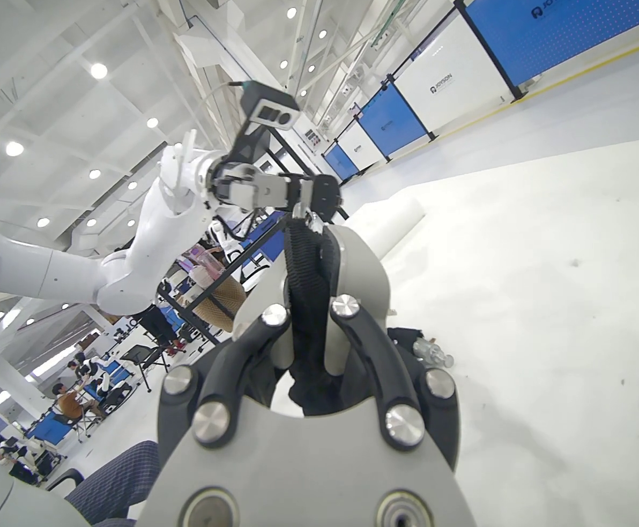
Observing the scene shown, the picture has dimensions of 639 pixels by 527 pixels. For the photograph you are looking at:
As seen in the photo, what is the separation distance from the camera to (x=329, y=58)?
17.448 ft

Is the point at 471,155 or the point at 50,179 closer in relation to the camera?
the point at 471,155

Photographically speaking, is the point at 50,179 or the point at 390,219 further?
the point at 50,179

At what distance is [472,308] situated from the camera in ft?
0.79

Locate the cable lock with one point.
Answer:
[306,279]

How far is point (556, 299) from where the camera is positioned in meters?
0.19

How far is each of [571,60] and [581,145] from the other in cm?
165.3

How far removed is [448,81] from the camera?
228.1 cm

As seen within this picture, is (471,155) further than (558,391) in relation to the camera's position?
Yes

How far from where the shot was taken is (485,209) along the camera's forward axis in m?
0.34

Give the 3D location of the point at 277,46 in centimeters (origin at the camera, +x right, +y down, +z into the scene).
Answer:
(-84.6, -428.1, 465.6)

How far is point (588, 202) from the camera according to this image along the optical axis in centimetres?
22.3

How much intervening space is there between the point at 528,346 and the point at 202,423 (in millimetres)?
215

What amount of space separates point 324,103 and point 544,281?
20.674 feet

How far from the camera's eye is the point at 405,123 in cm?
282.5

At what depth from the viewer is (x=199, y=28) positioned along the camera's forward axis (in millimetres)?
3411

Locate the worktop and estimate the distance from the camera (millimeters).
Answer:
(546,242), 230 millimeters

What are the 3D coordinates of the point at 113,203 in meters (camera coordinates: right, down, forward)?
(-4.456, -1.282, 5.294)

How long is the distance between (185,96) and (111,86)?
1436 mm
